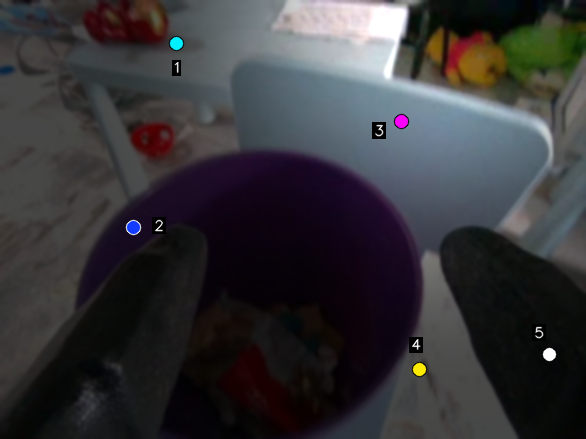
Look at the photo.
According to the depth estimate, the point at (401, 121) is 396mm from the camera.
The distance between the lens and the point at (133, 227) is 350mm.
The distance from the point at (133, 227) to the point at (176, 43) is 695mm.
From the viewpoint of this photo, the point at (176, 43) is 886mm away.
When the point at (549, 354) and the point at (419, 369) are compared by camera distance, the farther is the point at (419, 369).
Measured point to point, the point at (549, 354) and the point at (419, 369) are 871mm apart.
